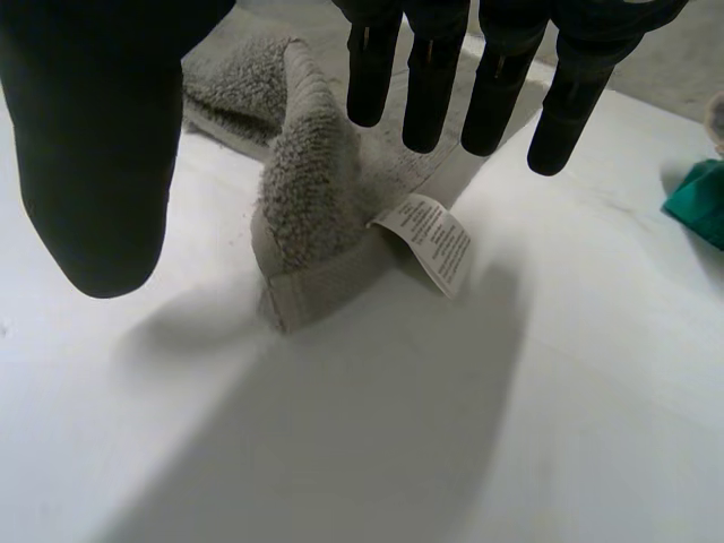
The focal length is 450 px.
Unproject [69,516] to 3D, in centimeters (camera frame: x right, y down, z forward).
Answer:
(-7.0, 6.1, 10.8)

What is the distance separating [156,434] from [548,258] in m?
0.180

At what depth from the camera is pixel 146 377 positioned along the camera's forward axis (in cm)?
13.4

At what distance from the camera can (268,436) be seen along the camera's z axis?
13.0 cm

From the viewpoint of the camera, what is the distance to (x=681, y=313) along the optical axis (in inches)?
8.12

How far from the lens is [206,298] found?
157mm

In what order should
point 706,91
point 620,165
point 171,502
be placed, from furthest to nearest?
point 706,91, point 620,165, point 171,502

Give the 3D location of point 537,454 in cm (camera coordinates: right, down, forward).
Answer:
(5.8, 6.0, 14.3)

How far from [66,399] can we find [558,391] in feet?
0.523

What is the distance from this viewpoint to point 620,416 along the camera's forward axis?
15.9 centimetres

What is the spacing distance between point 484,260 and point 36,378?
0.171 m

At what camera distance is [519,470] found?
0.138 m

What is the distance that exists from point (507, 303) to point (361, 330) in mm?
66

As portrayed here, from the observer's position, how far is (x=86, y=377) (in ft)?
0.429

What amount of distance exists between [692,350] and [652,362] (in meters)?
0.027

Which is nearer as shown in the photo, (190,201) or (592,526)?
(592,526)

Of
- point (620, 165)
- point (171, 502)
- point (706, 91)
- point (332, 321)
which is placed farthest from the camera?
point (706, 91)

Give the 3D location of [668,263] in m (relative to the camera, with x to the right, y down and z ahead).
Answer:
(0.165, -0.003, 0.236)

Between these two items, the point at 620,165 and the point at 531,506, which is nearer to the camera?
the point at 531,506

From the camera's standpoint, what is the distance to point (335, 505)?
0.395 ft

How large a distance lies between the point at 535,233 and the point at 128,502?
0.201m

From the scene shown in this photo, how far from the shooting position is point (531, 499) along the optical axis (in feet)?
0.434
